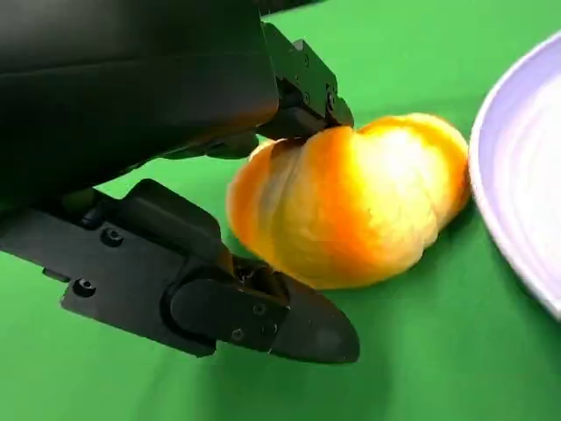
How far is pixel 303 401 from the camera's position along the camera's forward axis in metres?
0.118

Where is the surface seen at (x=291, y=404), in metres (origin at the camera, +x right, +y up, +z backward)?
(0.002, -0.067, -0.119)

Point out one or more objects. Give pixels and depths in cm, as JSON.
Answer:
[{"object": "plate", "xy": [517, 175], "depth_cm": 13.0}, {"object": "bread", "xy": [351, 202], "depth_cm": 10.9}]

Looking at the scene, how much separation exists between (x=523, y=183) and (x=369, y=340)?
82 mm

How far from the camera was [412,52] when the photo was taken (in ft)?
0.777

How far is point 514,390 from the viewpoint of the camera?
98 mm

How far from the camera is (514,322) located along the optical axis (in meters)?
0.108

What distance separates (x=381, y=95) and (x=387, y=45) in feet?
0.216

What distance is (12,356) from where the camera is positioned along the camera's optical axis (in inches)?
7.72

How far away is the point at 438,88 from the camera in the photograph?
0.200 meters

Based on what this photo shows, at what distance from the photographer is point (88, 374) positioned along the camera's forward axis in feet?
0.541

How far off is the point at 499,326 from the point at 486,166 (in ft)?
0.183

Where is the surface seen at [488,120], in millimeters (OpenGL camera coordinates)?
(77, 35, -129)

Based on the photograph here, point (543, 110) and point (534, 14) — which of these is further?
point (534, 14)

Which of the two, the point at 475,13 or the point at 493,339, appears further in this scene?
the point at 475,13

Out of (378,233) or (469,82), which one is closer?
(378,233)

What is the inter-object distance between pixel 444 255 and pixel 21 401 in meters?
0.212

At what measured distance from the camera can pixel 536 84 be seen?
0.138 m
